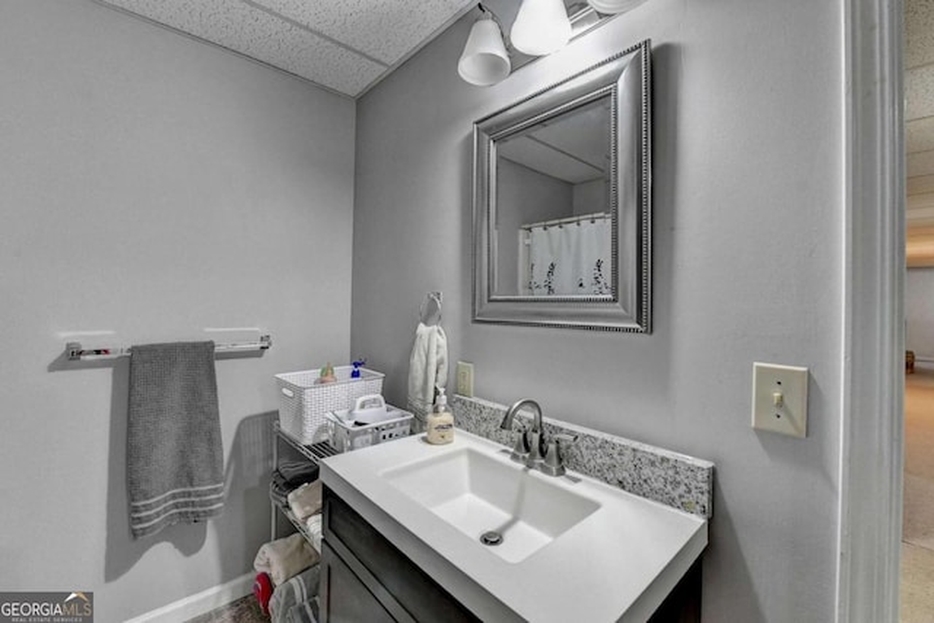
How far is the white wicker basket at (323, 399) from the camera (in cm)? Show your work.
Endpoints: (275, 385), (383, 385)
Actual size ~ 37.7 cm
Size in the image = 383 - 275 = 108 px
Focal length ~ 400 px
Distance from the camera = focal length * actual size / size in the image = 400 * 37.7 / 108 = 139.6 cm
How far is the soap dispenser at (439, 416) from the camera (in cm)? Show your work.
Endpoints: (441, 388), (439, 444)
Actual size ~ 16.2 cm
Size in the image = sqrt((441 - 439)**2 + (444 - 388)**2) = 56 px
Distance from the camera = focal length * actual size / size in the image = 400 * 16.2 / 56 = 115.7 cm
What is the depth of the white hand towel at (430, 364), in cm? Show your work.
Endpoints: (432, 324), (424, 417)
Actual size ~ 30.6 cm
Size in the image = sqrt((432 - 424)**2 + (417 - 324)**2) = 93 px
Distance from the camera = focal length * actual size / size in the image = 400 * 30.6 / 93 = 131.6 cm
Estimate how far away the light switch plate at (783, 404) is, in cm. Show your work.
Endpoints: (780, 364), (780, 434)
Actual size ~ 12.1 cm
Size in the image = 434 - 364 = 70 px
Distance from the camera = focal length * actual size / size in the image = 400 * 12.1 / 70 = 69.1 cm
